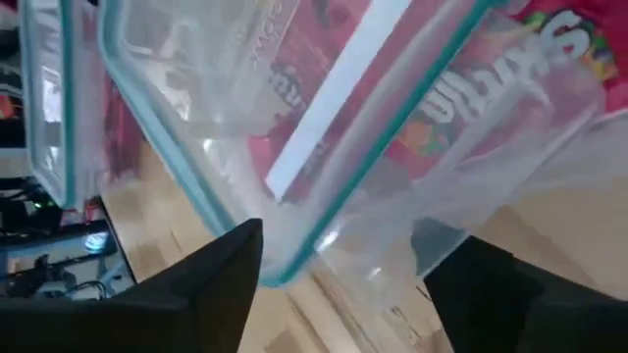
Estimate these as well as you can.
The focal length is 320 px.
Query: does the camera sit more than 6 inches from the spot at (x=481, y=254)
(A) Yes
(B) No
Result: (B) No
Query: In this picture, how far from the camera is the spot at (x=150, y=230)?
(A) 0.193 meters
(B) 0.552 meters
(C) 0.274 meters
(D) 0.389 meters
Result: (D) 0.389 meters
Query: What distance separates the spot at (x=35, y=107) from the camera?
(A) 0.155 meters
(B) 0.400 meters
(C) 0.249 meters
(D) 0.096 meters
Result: (B) 0.400 meters
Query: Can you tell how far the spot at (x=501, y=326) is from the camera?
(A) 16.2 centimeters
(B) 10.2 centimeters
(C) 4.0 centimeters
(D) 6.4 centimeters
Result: (D) 6.4 centimeters
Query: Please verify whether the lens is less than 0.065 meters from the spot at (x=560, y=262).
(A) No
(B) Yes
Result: (A) No
